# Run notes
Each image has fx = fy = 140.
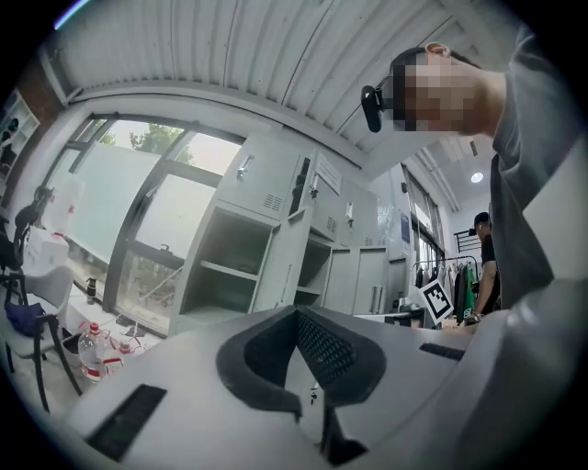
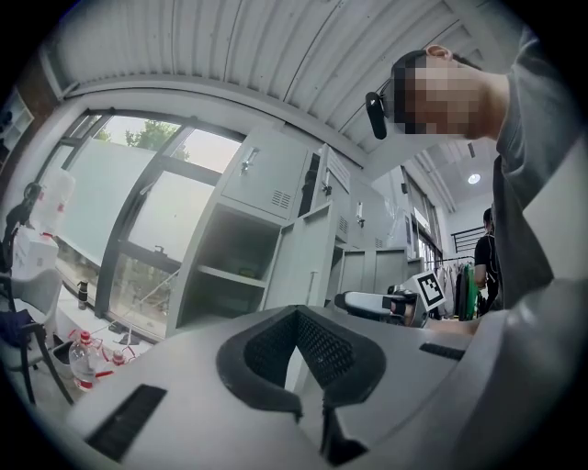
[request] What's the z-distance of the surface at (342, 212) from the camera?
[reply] 611 millimeters
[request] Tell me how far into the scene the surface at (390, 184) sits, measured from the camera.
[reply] 1867 millimeters
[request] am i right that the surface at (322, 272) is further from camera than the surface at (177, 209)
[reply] No
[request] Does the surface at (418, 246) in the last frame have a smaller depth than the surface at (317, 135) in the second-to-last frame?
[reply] No
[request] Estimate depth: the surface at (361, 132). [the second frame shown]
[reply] 1334 millimeters
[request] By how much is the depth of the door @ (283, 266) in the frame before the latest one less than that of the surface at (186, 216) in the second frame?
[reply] 615 millimeters
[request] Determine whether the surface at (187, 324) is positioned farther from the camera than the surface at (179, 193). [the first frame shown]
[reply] No
